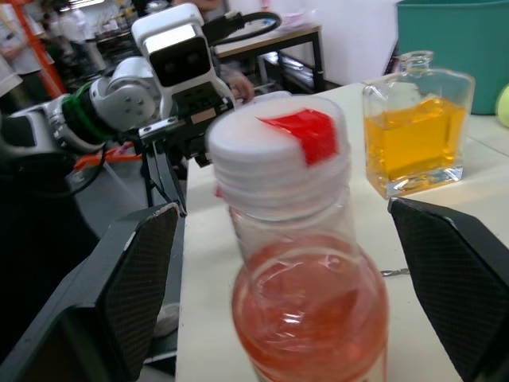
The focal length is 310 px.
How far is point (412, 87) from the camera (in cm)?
29.9
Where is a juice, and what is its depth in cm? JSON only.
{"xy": [412, 142], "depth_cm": 31.2}
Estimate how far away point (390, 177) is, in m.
0.33
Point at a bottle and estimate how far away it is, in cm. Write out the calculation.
Position in the image: (417, 107)
Opposite edges: (416, 52), (422, 189)
Size in the image = √((422 - 416)² + (189 - 52)²) = 137 px
Physical size ≈ 14.3 cm
Depth = focal length × physical size / size in the image = 310 × 14.3 / 137 = 32.4 cm
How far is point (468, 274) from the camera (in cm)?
6.6
